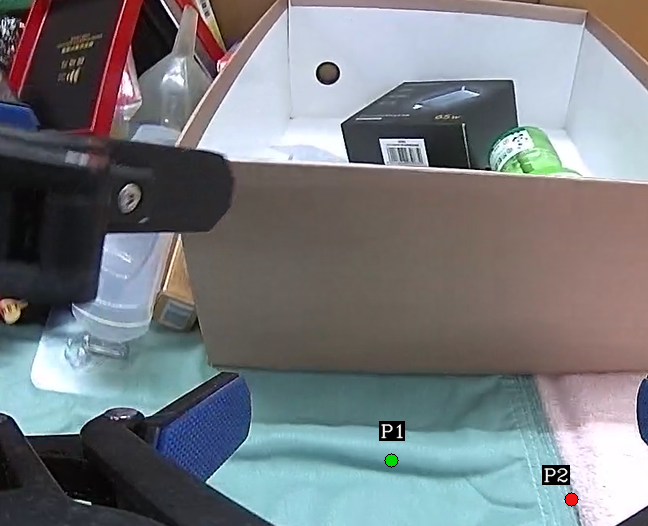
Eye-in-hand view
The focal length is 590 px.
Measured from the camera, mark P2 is 23.1 cm away.
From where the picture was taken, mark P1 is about 25.3 cm away.
